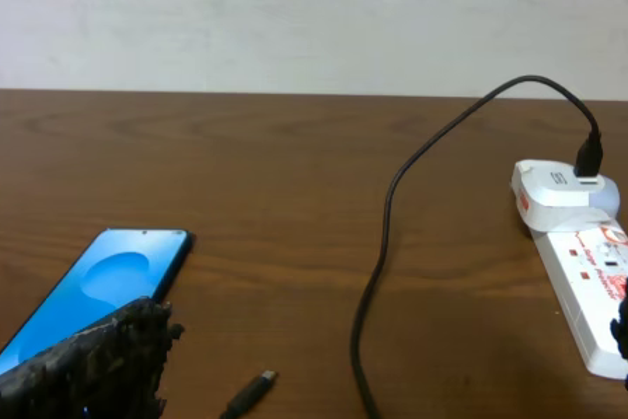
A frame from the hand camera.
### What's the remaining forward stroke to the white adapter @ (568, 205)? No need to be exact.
The white adapter @ (568, 205) is 21 centimetres ahead.

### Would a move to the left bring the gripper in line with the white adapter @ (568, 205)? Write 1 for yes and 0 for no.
0

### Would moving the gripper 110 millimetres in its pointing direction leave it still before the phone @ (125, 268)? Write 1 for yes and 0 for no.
1

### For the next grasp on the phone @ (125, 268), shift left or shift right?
Looks like left.

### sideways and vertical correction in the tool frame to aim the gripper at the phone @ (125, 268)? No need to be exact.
The gripper should go 18 centimetres left and 13 centimetres down.

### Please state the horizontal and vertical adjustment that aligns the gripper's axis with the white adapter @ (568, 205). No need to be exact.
Shift 13 centimetres right and 9 centimetres down.

